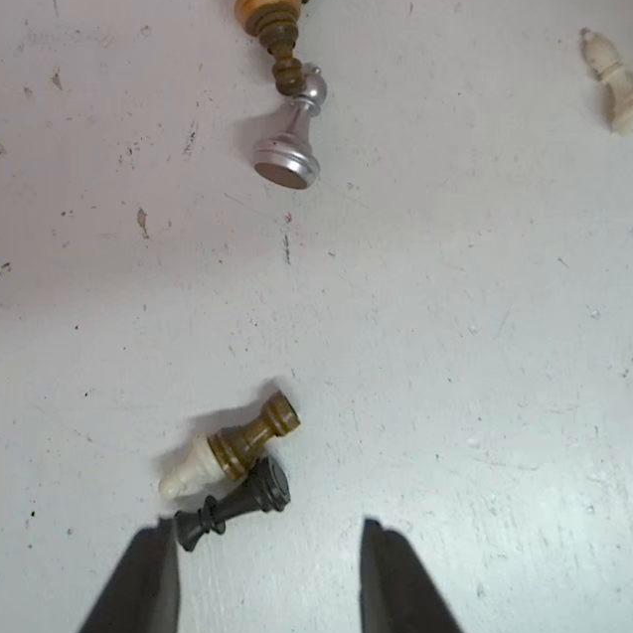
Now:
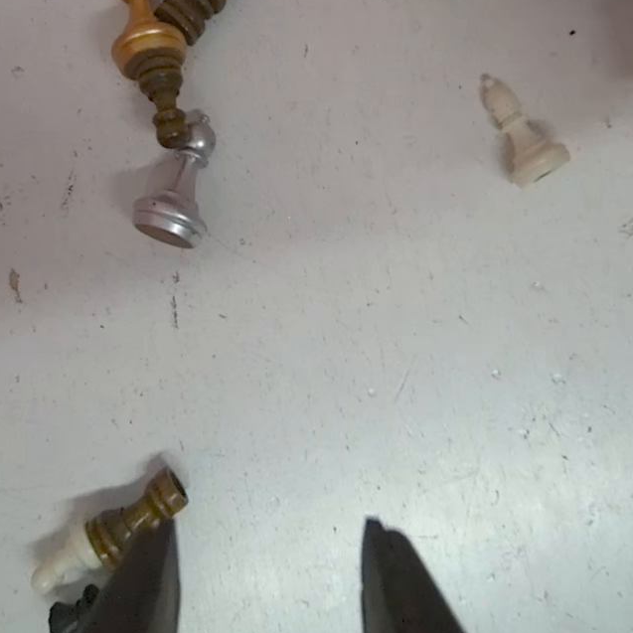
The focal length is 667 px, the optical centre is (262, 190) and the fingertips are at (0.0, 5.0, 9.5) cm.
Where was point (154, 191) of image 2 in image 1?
[272, 133]
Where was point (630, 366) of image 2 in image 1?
out of view
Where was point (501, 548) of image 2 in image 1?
[600, 481]
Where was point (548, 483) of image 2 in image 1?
out of view
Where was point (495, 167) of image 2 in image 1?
[595, 116]
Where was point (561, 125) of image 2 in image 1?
out of view
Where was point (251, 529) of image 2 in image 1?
[358, 452]
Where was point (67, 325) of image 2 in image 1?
[189, 259]
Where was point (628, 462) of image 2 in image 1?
out of view
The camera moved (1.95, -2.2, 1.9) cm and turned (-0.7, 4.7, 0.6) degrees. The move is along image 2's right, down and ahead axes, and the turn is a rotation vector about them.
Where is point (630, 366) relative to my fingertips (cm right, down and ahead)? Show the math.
Same point in image 1: out of view, so can't triangulate
Depth by eye ≈ 23.3 cm
Right of the camera ≈ 12.9 cm
Down from the camera ≈ 5.7 cm
From the fingertips = (right, down, depth) - fingertips = (12.9, 5.7, 23.3) - (0.0, 5.0, 9.5) = (12.9, 0.7, 13.8) cm
Between the fingers? no
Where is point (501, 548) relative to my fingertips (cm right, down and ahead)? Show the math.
Same point in image 1: (600, 481)
Lens distortion: small
With the camera's turn undone = (600, 481) rotated by (0.7, -4.7, -0.6) degrees = (535, 458)
Parallax in y = 458 - 548 = -90 px
Pixels from centre = 458 - 190 = 268 px
Depth = (focal length * move down - pixels from centre * move ahead) / parallax = (667 * (-2.2) - 268 * 1.9) / (-90) = (-1467.4 - 509.2) / (-90) = -1976.6 / (-90) = 22.0 cm
Right of the camera ≈ 7.9 cm
Down from the camera ≈ 11.0 cm
From the fingertips = (right, down, depth) - fingertips = (7.9, 11.0, 22.0) - (0.0, 5.0, 9.5) = (7.9, 6.0, 12.5) cm
Between the fingers? no
